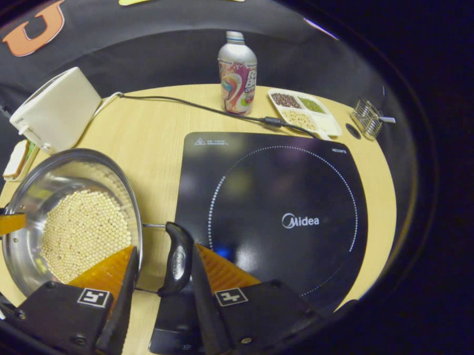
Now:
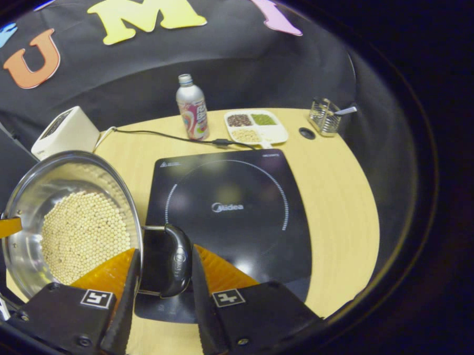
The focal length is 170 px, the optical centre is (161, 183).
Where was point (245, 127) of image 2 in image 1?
[295, 109]
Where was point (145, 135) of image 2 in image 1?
[161, 102]
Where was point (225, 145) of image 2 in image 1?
[276, 126]
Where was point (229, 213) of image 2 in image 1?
[304, 231]
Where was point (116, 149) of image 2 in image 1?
[121, 118]
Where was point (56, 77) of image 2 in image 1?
[55, 41]
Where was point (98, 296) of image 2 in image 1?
on the gripper
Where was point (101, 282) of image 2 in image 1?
on the gripper
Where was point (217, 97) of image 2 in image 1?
hidden
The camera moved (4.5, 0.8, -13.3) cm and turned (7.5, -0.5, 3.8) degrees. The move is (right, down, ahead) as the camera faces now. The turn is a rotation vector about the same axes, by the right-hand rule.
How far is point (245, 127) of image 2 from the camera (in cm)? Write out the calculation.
Match in image 1: (295, 109)
Lens distortion: too large to triangulate
Estimated depth ≈ 38.7 cm
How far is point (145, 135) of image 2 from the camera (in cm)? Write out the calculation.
Match in image 1: (161, 102)
Lens distortion: too large to triangulate
Estimated depth ≈ 52.4 cm
